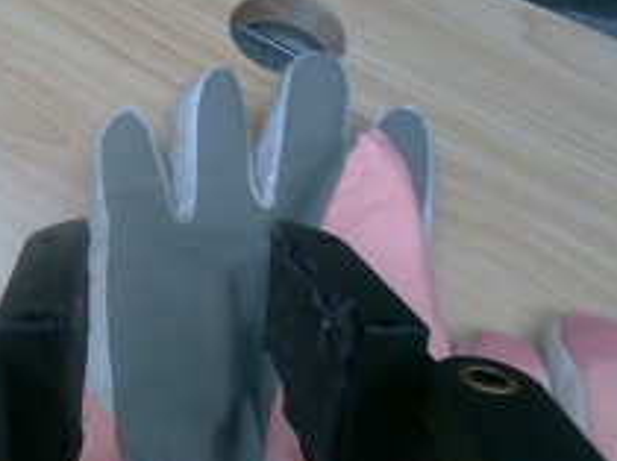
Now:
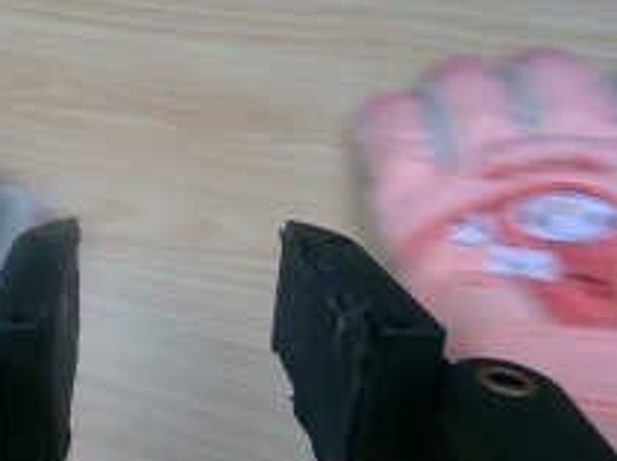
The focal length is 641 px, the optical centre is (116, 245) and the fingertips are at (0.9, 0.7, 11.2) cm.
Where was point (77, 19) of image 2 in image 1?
[138, 62]
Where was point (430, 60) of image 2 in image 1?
[561, 293]
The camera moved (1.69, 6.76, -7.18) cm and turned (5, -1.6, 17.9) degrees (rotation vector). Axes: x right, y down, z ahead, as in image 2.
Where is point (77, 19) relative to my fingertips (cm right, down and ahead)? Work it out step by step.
Match in image 1: (138, 62)
Lens distortion: small
With the camera's turn undone = (138, 62) rotated by (-5, 1.6, -17.9) degrees = (107, 120)
Shift in y = 120 - 19 = 101 px
Pixels from centre = 120 - 245 = -125 px
Depth = (focal length × move down - pixels from centre × move ahead) / shift = (641 × 6.76 - (-125) × (-7.18)) / 101 = (4333.16 - 897.5) / 101 = 3435.66 / 101 = 34.0 cm
Right of the camera = (x - centre x) × depth / focal length = (77 - 116) × 34.0 / 641 = -2.1 cm
Down from the camera = (y - centre y) × depth / focal length = (19 - 245) × 34.0 / 641 = -12.0 cm
Offset = (right, down, depth) - fingertips = (-2.1, -12.0, 34.0) - (0.9, 0.7, 11.2) = (-3.0, -12.7, 22.8) cm
Would the fingertips close on that exact spot? no
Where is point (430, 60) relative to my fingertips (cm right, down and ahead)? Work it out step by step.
Match in image 1: (561, 293)
Lens distortion: small
With the camera's turn undone = (561, 293) rotated by (-5, 1.6, -17.9) degrees = (590, 205)
Shift in x = 590 - 430 = 160 px
Pixels from centre = 590 - 116 = 474 px
Depth = (focal length × move right - pixels from centre × move ahead) / shift = (641 × 1.69 - 474 × (-7.18)) / 160 = (1083.29 - (-3403.32)) / 160 = 4486.61 / 160 = 28.0 cm
Right of the camera = (x - centre x) × depth / focal length = (430 - 116) × 28.0 / 641 = 13.7 cm
Down from the camera = (y - centre y) × depth / focal length = (60 - 245) × 28.0 / 641 = -8.1 cm
Offset = (right, down, depth) - fingertips = (13.7, -8.1, 28.0) - (0.9, 0.7, 11.2) = (12.8, -8.8, 16.8) cm
Would the fingertips close on that exact spot? no
